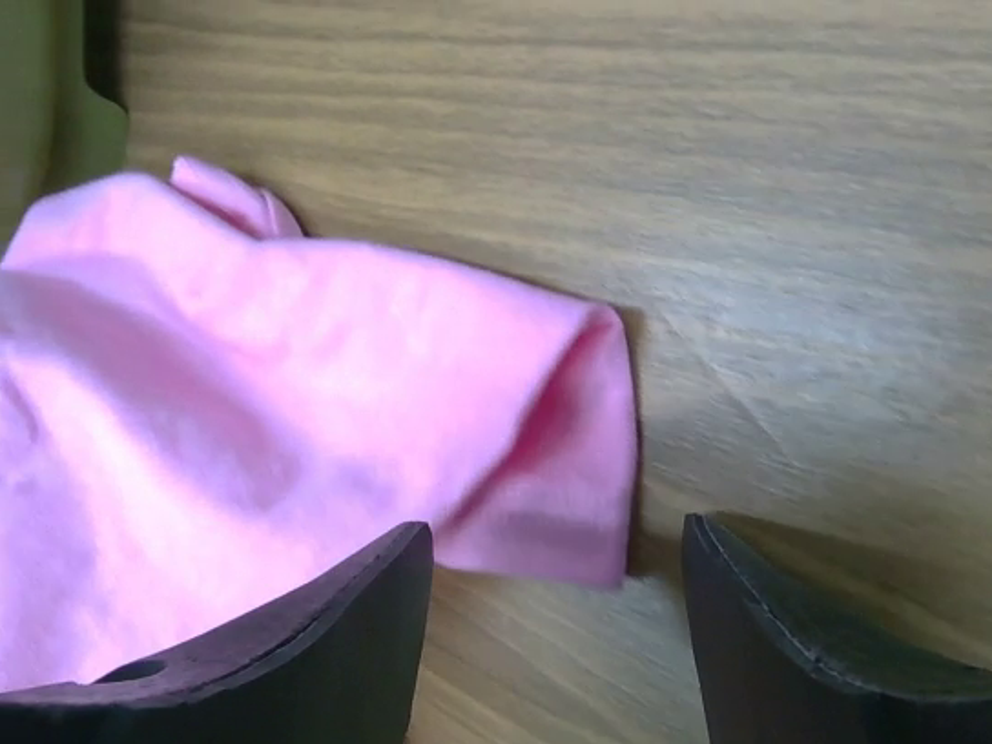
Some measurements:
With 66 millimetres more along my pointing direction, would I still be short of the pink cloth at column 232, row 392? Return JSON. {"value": false}
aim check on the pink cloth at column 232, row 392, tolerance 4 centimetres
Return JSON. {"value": false}
